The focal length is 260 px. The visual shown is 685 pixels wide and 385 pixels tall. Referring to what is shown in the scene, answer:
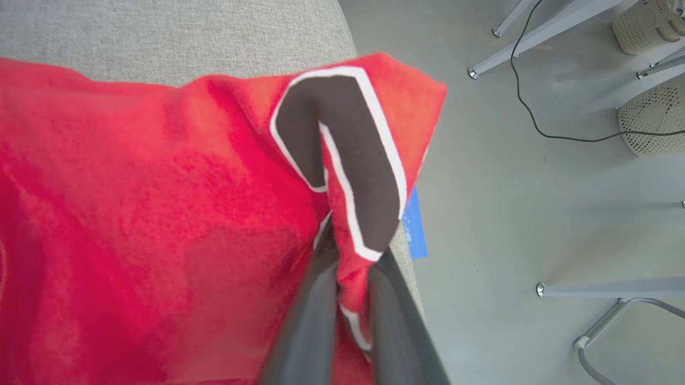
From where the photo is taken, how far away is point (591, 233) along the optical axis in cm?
93.7

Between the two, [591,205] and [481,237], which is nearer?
[481,237]

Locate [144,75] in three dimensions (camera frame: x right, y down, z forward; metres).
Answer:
(-0.118, -0.070, 0.153)

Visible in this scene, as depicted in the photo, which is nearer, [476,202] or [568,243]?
[476,202]

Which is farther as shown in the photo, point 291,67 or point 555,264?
point 555,264

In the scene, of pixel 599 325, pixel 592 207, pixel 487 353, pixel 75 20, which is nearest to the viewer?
pixel 75 20

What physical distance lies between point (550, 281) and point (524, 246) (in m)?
0.169

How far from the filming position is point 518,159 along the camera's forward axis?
905mm

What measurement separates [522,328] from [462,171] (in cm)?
50.4

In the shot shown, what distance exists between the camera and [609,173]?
101.9 centimetres

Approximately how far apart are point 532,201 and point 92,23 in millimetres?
1103

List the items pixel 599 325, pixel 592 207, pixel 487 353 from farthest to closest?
1. pixel 592 207
2. pixel 599 325
3. pixel 487 353

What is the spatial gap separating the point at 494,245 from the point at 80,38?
937 millimetres

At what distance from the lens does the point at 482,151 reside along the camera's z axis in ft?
2.768

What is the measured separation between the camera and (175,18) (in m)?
0.168

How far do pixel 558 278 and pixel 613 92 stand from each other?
0.853 metres

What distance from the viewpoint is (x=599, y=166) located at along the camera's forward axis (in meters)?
1.024

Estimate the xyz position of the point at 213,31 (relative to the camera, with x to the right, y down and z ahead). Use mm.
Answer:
(-88, -111, 177)

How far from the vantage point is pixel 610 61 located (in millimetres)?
1074

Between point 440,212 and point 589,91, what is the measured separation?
0.901 metres

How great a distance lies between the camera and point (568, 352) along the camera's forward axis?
804 mm

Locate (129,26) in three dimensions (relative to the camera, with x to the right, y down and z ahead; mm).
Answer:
(-132, -103, 156)

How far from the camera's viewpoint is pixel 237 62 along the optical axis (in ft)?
0.589
